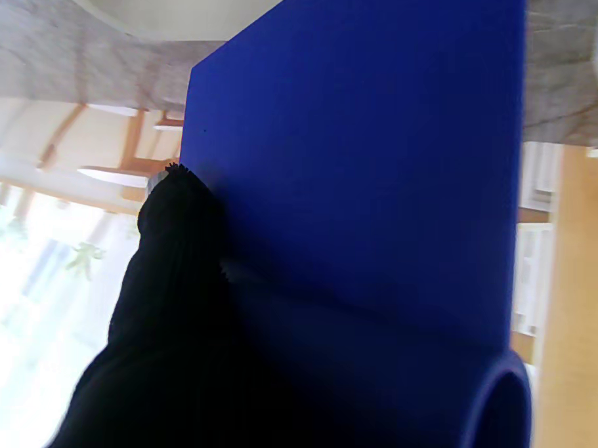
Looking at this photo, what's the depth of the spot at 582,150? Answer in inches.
It's roughly 14.2 in from the lens.

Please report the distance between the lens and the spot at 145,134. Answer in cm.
57.9 cm.

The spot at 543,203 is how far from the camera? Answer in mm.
It's 351 mm away.

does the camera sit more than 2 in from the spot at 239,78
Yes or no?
Yes.

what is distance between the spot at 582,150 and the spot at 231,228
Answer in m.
Roughly 0.404 m in a straight line.

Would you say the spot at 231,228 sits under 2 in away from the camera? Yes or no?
No.

